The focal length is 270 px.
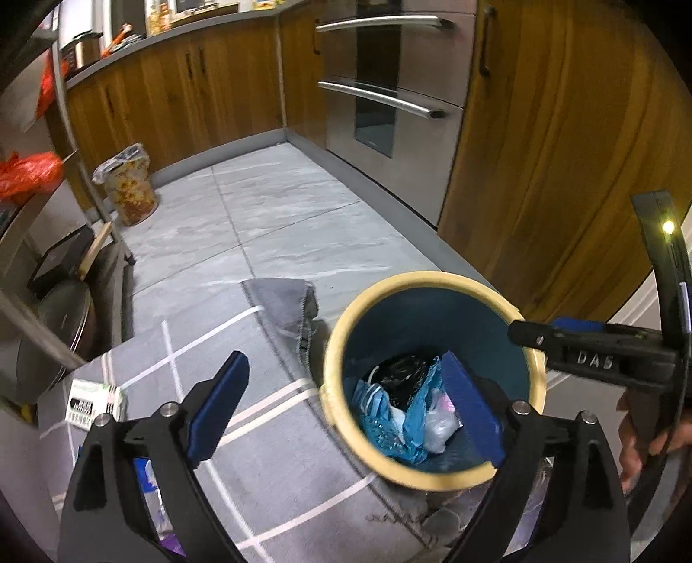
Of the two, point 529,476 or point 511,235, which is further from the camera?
point 511,235

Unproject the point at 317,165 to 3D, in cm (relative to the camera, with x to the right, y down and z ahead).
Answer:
(-11.4, -53.5, 111.4)

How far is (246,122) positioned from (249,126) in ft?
0.11

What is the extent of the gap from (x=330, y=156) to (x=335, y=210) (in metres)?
0.28

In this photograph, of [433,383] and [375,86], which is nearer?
[433,383]

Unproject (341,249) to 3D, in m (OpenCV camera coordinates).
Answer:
(-0.003, -0.098, 0.751)

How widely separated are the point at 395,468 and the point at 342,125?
0.93 meters

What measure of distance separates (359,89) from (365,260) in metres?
0.48

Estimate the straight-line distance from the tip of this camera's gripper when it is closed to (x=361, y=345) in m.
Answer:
0.22

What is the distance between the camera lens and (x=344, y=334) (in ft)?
0.91

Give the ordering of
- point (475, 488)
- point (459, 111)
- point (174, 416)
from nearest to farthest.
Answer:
point (174, 416)
point (475, 488)
point (459, 111)

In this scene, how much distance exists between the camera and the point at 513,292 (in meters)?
0.48

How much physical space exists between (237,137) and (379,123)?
2.916 ft

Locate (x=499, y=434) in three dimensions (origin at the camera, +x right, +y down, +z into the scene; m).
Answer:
(0.048, 0.046, 0.062)

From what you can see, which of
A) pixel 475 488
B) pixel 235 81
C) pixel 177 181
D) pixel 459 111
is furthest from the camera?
pixel 177 181

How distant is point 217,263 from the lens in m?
0.72

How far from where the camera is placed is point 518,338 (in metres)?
0.16

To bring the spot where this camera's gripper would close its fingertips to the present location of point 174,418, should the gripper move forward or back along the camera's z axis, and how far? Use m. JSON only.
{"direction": "back", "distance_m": 0.067}

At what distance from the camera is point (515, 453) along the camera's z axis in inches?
1.96

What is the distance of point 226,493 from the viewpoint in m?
0.19

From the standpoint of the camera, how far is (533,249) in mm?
400

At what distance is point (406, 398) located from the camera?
41.2 cm

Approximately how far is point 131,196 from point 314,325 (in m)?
0.94

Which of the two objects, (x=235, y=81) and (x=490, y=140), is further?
(x=235, y=81)

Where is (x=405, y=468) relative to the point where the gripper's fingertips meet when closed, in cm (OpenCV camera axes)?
(5.5, 12.8, 5.8)

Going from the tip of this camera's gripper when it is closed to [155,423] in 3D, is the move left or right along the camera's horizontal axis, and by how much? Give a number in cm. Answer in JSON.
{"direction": "left", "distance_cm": 5.8}

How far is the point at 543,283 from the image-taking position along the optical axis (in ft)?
1.32
